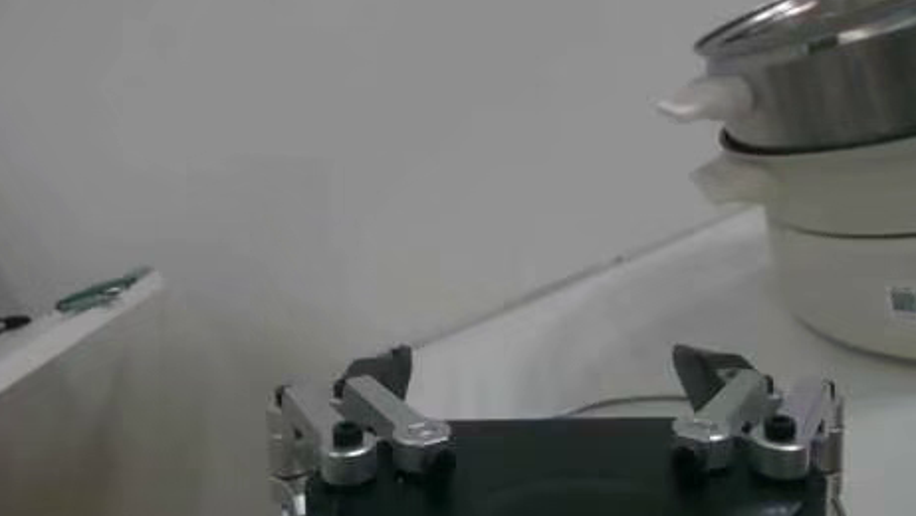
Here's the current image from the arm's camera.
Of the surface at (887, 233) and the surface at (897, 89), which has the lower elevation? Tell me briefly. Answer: The one that's lower is the surface at (887, 233).
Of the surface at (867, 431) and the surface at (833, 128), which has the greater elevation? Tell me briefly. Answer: The one that's higher is the surface at (833, 128).
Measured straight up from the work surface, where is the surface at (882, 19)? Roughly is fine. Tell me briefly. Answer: Measured up from the work surface, the surface at (882, 19) is at 21 centimeters.
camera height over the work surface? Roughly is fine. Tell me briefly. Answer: The camera is 26 centimeters above the work surface.
